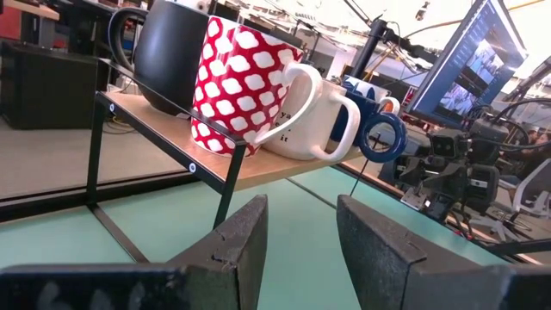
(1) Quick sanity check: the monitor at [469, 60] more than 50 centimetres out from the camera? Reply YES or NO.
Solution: YES
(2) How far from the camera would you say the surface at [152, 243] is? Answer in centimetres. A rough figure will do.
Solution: Estimated at 33 centimetres.
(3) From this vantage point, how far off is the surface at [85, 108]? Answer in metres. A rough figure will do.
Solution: Roughly 1.93 metres from the viewpoint.
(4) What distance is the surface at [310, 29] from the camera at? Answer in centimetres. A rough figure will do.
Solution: About 403 centimetres from the camera.
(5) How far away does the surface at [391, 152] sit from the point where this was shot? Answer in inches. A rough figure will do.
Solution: About 14 inches from the camera.
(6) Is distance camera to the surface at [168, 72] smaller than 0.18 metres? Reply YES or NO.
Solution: NO
